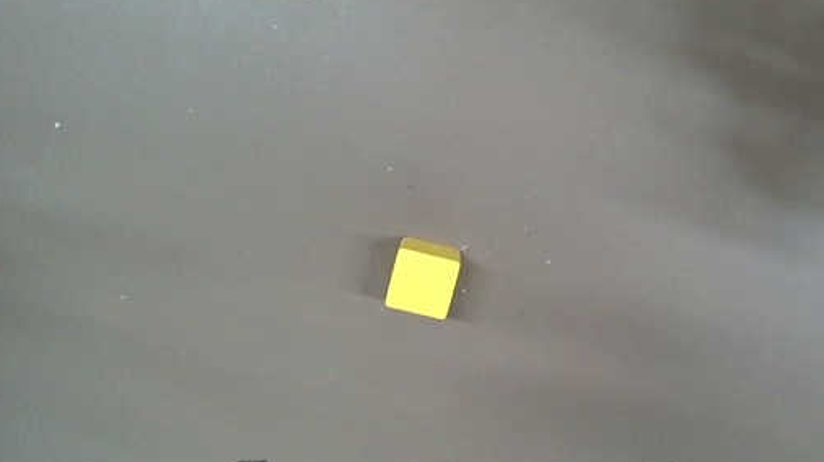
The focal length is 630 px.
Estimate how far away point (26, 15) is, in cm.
48.0
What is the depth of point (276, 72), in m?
0.499
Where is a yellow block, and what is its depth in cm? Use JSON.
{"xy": [424, 278], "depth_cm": 49.2}
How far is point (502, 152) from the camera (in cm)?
52.2
